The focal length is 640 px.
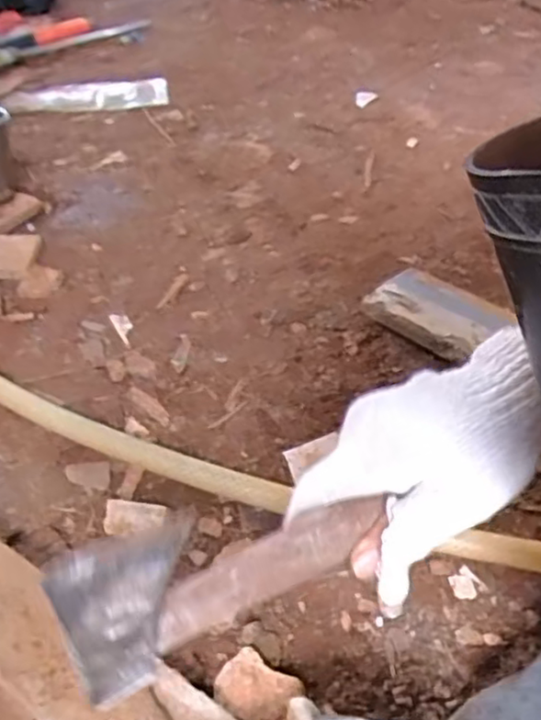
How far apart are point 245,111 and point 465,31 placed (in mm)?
553

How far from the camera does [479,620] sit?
408mm

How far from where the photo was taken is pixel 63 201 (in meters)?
0.769

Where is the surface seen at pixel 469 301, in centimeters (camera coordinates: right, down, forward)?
(19.3, -5.6, 62.4)

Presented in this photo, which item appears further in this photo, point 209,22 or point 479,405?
point 209,22

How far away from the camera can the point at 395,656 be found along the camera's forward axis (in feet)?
1.265

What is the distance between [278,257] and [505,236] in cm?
45.8

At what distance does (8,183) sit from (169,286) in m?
0.276

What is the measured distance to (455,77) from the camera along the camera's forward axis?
1061mm

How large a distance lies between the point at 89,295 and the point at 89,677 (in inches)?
17.97

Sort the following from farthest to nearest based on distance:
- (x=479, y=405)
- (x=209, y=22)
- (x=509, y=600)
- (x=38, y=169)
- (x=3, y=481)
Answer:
(x=209, y=22) > (x=38, y=169) > (x=3, y=481) > (x=509, y=600) > (x=479, y=405)

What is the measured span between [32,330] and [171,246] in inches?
7.00

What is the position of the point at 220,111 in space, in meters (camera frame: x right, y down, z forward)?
(-0.072, -0.357, 0.935)

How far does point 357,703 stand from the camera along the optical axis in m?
0.362

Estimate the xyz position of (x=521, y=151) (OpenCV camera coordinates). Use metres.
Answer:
(0.098, -0.081, 0.254)

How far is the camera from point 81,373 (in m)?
0.552

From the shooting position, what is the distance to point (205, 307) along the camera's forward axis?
0.629m

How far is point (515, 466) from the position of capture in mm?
311

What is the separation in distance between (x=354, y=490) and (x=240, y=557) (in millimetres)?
69

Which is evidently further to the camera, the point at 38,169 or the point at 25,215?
the point at 38,169

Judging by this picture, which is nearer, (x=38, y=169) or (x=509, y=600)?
(x=509, y=600)

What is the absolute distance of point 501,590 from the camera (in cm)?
42.3

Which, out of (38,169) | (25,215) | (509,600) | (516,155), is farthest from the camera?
(38,169)
